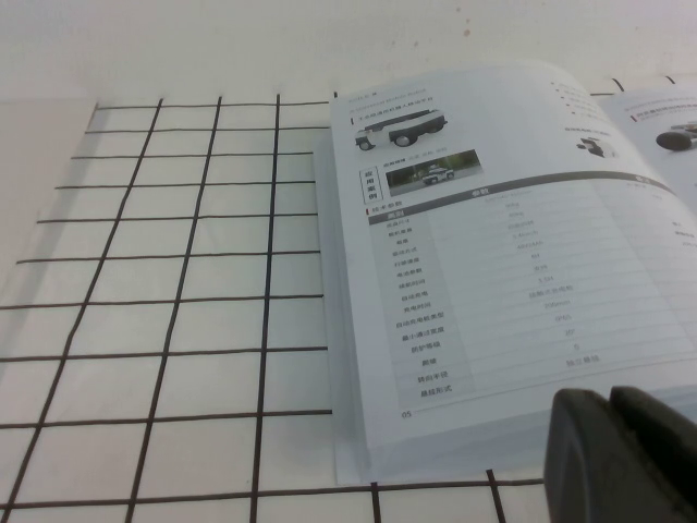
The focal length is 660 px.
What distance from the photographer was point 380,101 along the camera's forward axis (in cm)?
50.1

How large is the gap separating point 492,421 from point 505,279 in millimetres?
81

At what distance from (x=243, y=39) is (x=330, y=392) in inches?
13.52

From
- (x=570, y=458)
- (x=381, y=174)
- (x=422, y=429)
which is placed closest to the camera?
(x=570, y=458)

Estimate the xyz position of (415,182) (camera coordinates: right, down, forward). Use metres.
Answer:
(0.043, -0.053, 0.395)

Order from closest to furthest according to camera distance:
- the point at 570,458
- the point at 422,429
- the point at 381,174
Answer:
the point at 570,458
the point at 422,429
the point at 381,174

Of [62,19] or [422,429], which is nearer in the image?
[422,429]

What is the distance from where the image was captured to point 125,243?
410 mm

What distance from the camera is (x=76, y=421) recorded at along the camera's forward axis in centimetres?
30.6

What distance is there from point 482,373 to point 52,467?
7.51 inches

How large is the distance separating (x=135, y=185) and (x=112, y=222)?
0.044 m

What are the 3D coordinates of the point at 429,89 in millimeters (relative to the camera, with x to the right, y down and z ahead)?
(64, -136, 495)

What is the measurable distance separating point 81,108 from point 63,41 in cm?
5.2

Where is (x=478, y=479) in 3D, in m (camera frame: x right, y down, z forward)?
(0.057, 0.089, 0.282)

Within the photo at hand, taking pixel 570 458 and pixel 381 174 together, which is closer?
pixel 570 458

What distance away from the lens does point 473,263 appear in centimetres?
33.4

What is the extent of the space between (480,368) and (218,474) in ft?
0.401

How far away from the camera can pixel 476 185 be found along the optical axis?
381mm

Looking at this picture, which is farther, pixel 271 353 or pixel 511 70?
pixel 511 70

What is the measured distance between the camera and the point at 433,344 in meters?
0.298

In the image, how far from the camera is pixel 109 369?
1.083 ft

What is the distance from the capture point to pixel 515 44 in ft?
1.852

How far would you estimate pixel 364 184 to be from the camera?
1.350ft
